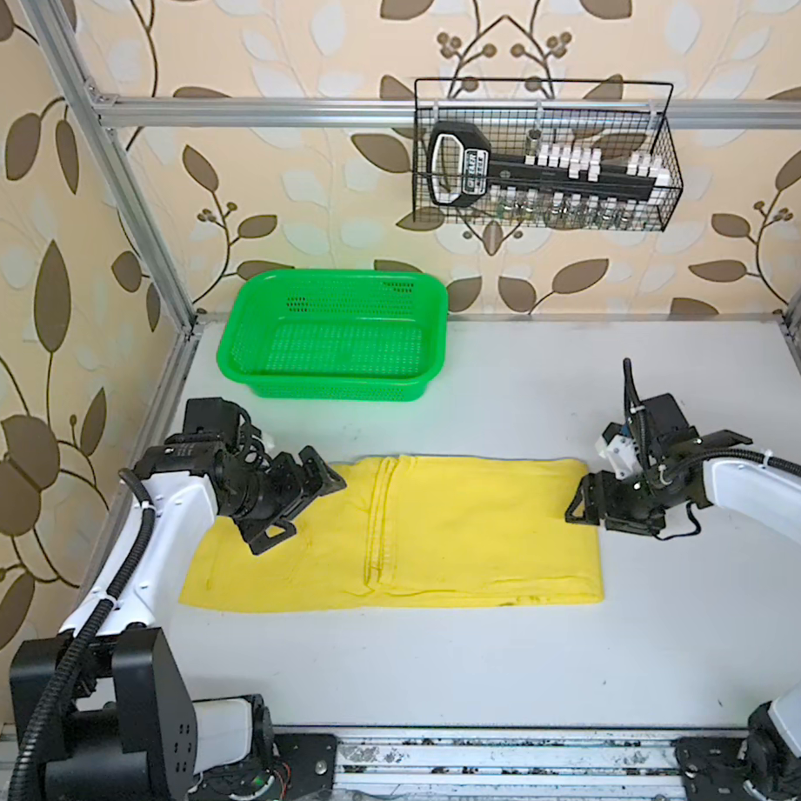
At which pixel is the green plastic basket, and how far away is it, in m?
(293, 333), 1.205 m
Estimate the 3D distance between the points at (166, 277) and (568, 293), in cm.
74.8
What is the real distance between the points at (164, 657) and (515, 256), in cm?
88.6
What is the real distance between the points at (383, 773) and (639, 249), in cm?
90.4
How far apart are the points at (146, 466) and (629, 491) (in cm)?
55.5
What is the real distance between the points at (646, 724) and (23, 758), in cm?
67.5
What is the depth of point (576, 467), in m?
1.00
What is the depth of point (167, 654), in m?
0.43
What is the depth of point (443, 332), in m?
1.08
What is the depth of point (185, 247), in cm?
114.4
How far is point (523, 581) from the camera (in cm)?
88.9
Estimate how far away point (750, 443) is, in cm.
67.4
